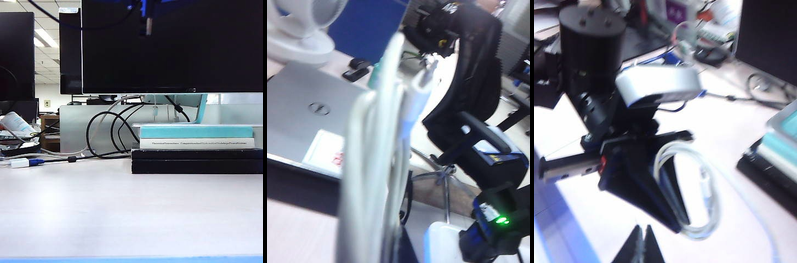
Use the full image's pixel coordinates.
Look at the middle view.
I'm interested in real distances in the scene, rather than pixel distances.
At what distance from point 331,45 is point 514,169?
96.7cm

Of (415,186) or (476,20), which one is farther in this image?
(415,186)

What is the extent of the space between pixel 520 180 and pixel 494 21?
30.00 inches

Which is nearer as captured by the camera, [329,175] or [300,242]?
[300,242]

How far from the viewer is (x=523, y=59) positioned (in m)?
3.54

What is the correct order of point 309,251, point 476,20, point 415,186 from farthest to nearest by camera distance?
1. point 415,186
2. point 476,20
3. point 309,251

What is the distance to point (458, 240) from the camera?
0.43 metres

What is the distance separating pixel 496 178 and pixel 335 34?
5.753ft

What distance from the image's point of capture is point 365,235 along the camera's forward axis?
0.07m

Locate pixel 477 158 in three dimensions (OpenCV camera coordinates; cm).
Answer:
(37.4, 12.6, 115.5)

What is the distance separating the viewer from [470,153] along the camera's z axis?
117.1 cm

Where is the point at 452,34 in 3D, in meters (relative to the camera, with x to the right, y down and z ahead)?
(0.549, -0.995, 2.540)

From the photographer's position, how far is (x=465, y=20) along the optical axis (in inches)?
43.75

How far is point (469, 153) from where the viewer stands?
117.6 cm

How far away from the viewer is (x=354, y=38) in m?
2.17

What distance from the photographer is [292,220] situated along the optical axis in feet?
1.17

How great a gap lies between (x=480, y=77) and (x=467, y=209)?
32.77 inches

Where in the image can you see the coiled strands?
(382, 165)

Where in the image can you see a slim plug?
(425,82)
